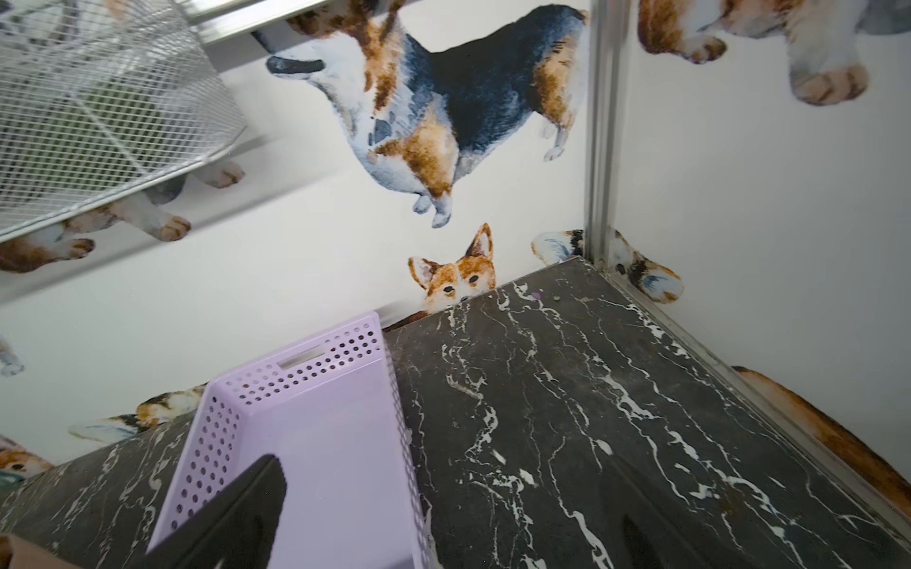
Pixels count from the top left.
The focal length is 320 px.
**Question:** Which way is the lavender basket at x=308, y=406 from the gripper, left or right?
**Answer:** From what I can see, left.

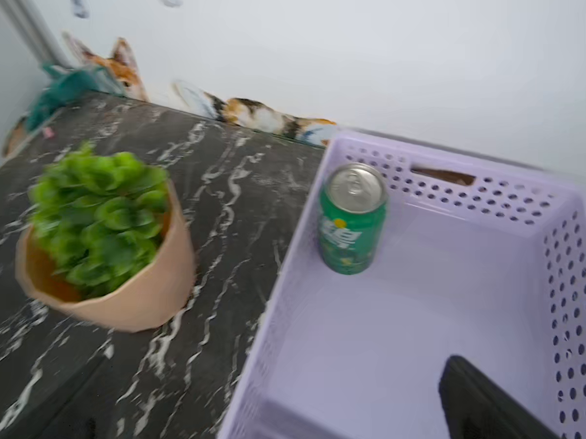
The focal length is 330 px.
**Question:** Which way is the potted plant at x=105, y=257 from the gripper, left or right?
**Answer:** From what I can see, left.

